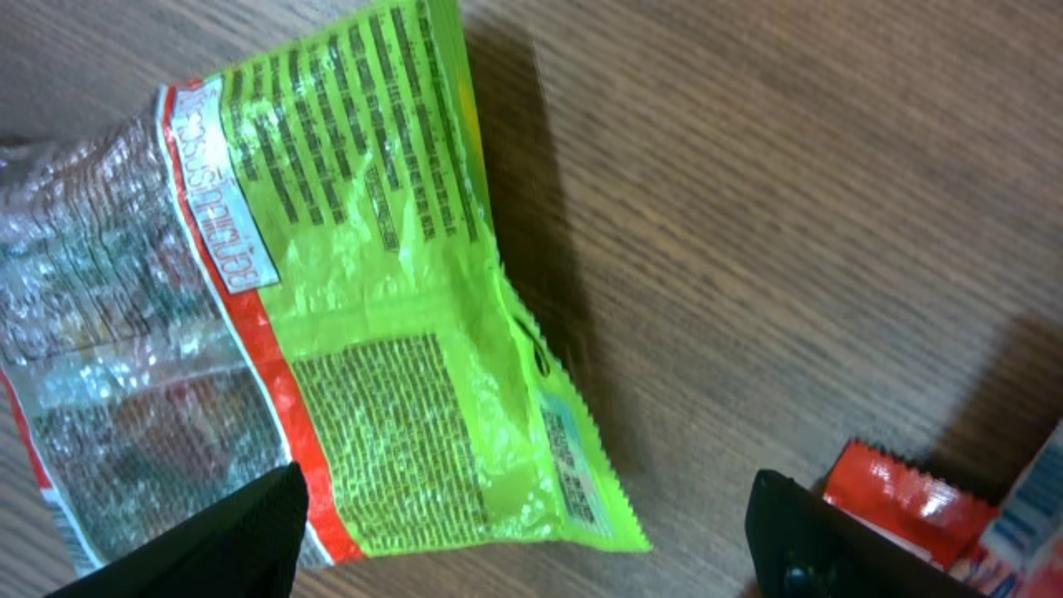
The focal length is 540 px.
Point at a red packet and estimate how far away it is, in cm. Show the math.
Pixel: (927, 515)
Edges: (833, 470), (975, 541)
Apparent size = √((975 - 833)² + (541 - 470)²) = 159 px
Real size ≈ 3.7 cm
Depth = focal length · real size / apparent size = 540 · 3.7 / 159 = 12.6 cm
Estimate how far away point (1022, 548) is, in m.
0.118
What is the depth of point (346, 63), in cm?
10.6
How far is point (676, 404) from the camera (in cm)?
14.0
